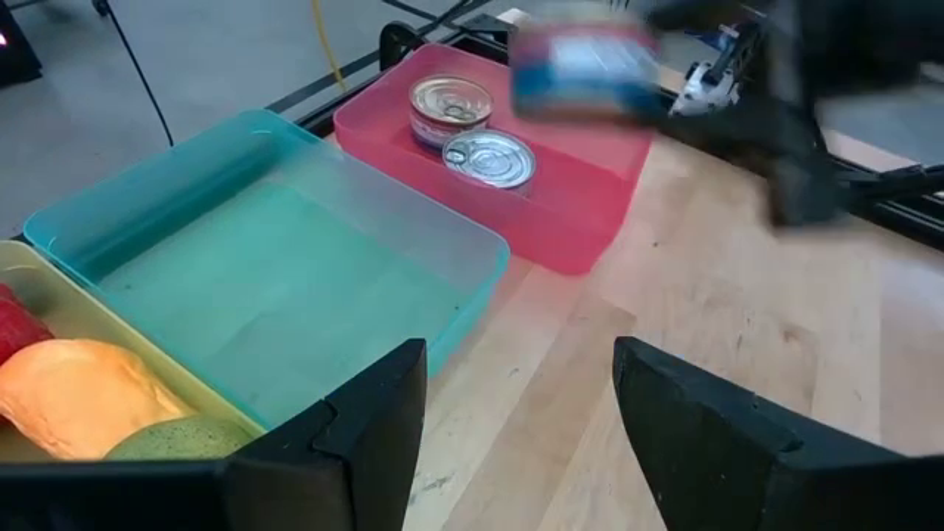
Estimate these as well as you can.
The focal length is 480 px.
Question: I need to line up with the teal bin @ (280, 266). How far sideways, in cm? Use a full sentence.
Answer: The side-to-side move that centers the gripper on the teal bin @ (280, 266) is 16.2 centimetres to the left.

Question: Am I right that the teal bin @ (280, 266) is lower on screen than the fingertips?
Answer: No.

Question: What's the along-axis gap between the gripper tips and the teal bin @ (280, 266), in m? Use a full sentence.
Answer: The forward offset of the teal bin @ (280, 266) from the gripper's fingertips along the gripper's axis is 0.253 metres.

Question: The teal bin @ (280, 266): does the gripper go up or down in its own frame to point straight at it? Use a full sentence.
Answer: In the gripper frame, pointing straight at the teal bin @ (280, 266) requires the gripper to move down.

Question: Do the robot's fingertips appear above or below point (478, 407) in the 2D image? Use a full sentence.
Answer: In the 2D image, the robot's fingertips are above point (478, 407).

